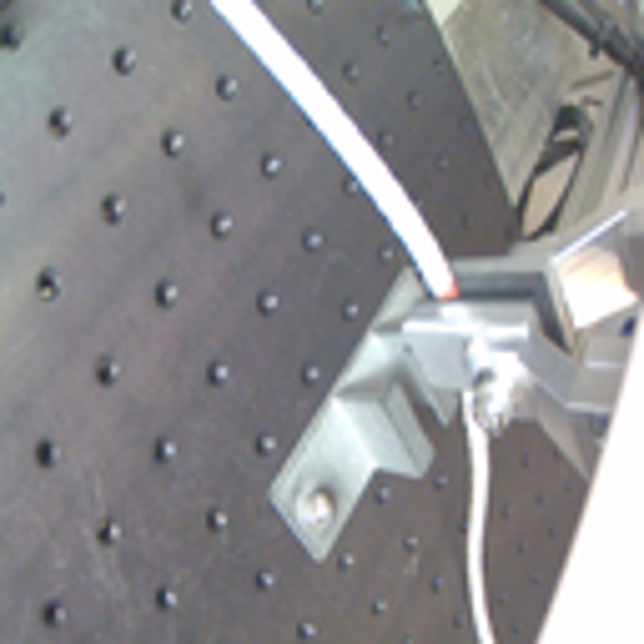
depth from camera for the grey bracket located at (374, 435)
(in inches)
I'd say 7.0 inches.
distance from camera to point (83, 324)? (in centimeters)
13.6 centimeters.
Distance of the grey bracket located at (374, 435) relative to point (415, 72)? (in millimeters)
roughly 116 millimeters
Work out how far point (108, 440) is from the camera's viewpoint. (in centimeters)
About 13.9 centimeters from the camera.
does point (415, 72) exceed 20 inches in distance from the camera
No.
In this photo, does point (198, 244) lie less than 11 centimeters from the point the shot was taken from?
No.
